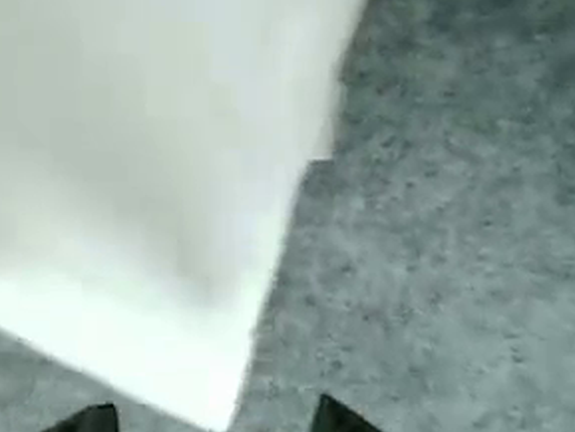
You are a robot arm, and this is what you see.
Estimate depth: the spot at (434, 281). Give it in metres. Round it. 0.19 metres
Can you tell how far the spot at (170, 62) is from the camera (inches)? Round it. 6 inches
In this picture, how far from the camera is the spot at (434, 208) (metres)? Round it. 0.18 metres
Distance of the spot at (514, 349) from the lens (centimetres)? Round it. 20 centimetres
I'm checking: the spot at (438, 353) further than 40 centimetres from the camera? no
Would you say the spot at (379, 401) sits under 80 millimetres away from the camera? no
